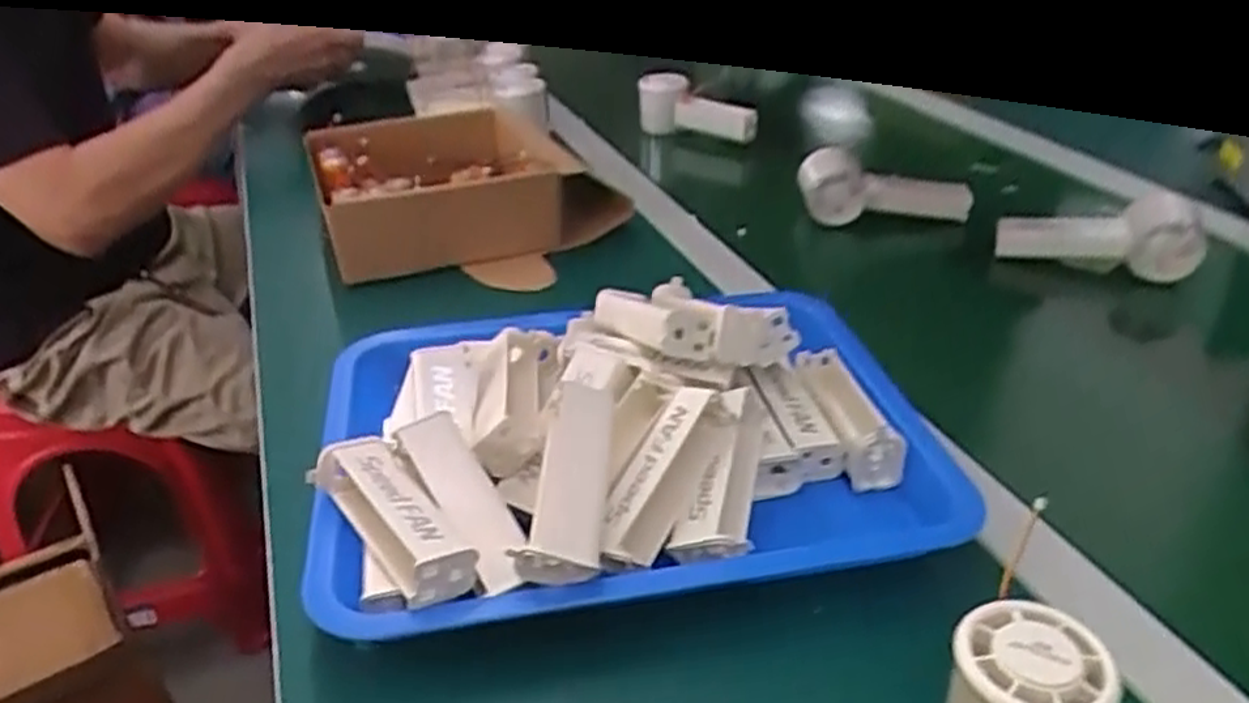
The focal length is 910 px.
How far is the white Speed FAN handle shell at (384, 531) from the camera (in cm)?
44.2
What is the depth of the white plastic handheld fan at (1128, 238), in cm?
72.2
